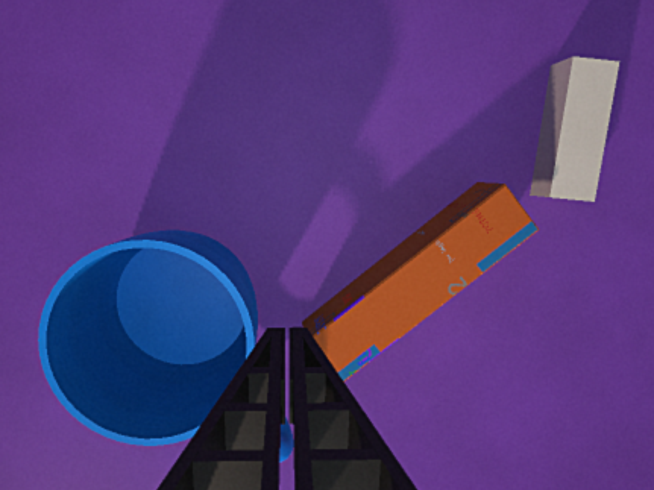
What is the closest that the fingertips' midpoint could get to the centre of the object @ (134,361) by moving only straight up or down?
About 5.2 centimeters.

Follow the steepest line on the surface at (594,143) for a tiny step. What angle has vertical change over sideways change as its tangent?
About 0°.

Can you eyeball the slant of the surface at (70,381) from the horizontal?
About 90°.

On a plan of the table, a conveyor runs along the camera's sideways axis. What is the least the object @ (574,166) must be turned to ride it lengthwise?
About 84°.

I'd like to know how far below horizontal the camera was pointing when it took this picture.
About 80°.

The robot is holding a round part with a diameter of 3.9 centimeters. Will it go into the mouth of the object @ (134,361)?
Yes.

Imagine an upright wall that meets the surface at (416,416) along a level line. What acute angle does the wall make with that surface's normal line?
About 0°.

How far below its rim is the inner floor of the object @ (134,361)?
About 5.9 centimeters.

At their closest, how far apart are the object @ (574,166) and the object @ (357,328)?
About 1.7 centimeters.

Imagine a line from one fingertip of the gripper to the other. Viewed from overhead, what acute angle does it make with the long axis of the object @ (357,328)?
About 40°.

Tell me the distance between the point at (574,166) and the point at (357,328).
About 12.2 centimeters.

